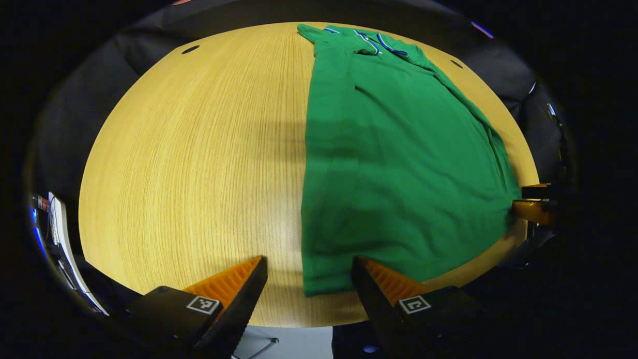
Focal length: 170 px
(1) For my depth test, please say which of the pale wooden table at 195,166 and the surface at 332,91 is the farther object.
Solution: the surface at 332,91
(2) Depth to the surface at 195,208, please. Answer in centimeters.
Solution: 11.8 cm
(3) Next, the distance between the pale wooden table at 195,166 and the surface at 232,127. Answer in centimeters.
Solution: 5.6 cm
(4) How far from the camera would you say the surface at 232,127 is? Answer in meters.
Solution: 0.138 m
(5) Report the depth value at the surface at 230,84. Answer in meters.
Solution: 0.151 m
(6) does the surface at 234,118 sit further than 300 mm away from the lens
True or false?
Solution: false
